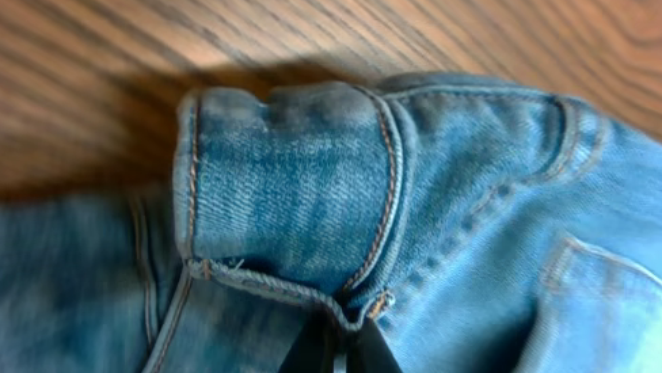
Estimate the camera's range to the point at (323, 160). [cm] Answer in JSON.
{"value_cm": 11.1}
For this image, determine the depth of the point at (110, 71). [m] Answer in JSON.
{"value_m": 0.114}
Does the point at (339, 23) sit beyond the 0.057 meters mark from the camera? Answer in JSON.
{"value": true}
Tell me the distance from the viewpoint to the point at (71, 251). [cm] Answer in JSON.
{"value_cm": 11.7}
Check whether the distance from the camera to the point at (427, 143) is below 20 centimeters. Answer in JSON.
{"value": true}
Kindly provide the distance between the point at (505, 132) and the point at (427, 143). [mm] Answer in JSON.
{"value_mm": 31}
